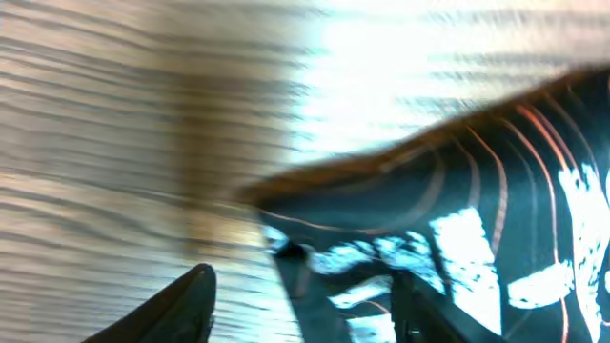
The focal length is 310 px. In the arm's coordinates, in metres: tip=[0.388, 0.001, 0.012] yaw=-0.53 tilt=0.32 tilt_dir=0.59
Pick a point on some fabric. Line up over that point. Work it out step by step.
Fabric: pixel (488, 200)
Going straight down, the gripper lands at: (296, 256)
Gap right in the image ~ 0.071 m
Gap up in the image ~ 0.019 m
Image right, in the arm's axes = (cos(yaw), sin(yaw)) = (cos(-0.53), sin(-0.53)) = (0.863, -0.506)
Image up, in the arm's axes = (-sin(yaw), cos(yaw)) = (0.506, 0.863)
Move = gap right * image right + gap up * image up = 0.071 * (0.863, -0.506) + 0.019 * (0.506, 0.863) = (0.071, -0.020) m
Goal = tip + move = (0.388, 0.001) + (0.071, -0.020) = (0.459, -0.019) m
Length of the move = sqrt(0.071**2 + (-0.020)**2) = 0.074 m
Lined up to begin with (within 0.02 m)? 0.074 >= 0.02, so no
